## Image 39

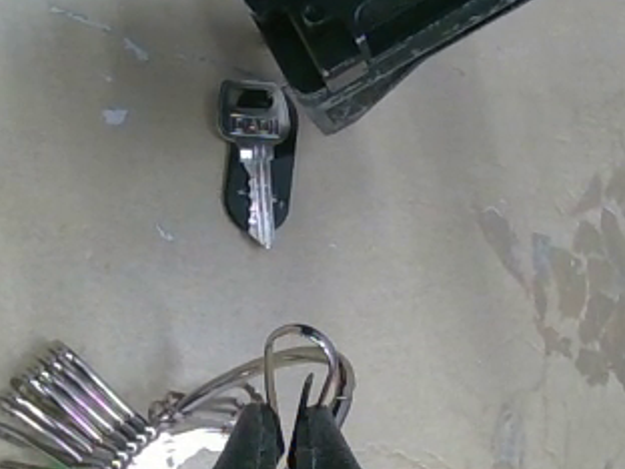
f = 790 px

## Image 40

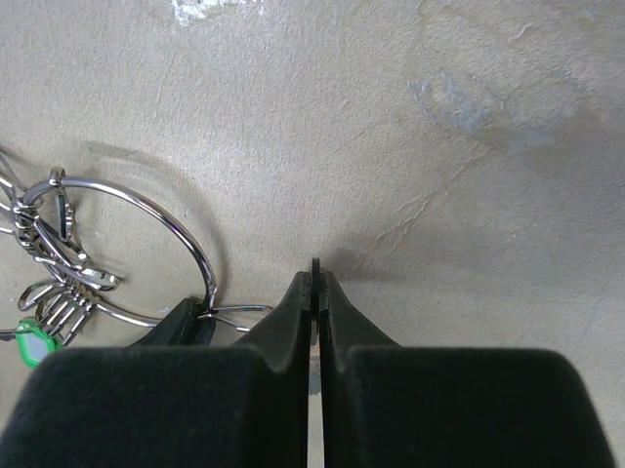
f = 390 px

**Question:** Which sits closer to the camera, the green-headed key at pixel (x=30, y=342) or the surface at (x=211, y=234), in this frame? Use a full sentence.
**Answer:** Comparing the green-headed key at pixel (x=30, y=342) with the surface at (x=211, y=234), the nearer to the camera is the surface at (x=211, y=234).

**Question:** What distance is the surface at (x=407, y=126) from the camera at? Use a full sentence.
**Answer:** From where the picture was taken, the surface at (x=407, y=126) is about 11.8 cm away.

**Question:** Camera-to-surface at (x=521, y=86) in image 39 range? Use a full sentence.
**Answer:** The range from the camera to the surface at (x=521, y=86) in image 39 is 32.3 cm.

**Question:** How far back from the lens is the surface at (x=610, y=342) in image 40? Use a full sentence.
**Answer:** Along the camera's viewing axis, the surface at (x=610, y=342) in image 40 is 14.6 cm out.

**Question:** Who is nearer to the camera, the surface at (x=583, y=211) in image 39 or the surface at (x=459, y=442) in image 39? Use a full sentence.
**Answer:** Checking the surface at (x=583, y=211) in image 39 against the surface at (x=459, y=442) in image 39, the one with less depth is the surface at (x=459, y=442) in image 39.

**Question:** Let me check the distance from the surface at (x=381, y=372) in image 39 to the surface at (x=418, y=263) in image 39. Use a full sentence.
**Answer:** The real-world distance between the surface at (x=381, y=372) in image 39 and the surface at (x=418, y=263) in image 39 is approximately 4.2 cm.

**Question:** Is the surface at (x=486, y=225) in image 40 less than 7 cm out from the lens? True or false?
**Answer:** false

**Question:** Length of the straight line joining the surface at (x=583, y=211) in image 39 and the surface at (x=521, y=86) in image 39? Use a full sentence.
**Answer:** The real-world distance between the surface at (x=583, y=211) in image 39 and the surface at (x=521, y=86) in image 39 is approximately 5.7 cm.

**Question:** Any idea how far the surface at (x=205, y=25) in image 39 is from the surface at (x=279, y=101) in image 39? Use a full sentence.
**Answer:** Going straight from the surface at (x=205, y=25) in image 39 to the surface at (x=279, y=101) in image 39 covers 3.3 cm.

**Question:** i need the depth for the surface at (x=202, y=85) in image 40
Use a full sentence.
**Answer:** The range from the camera to the surface at (x=202, y=85) in image 40 is 12.3 cm.

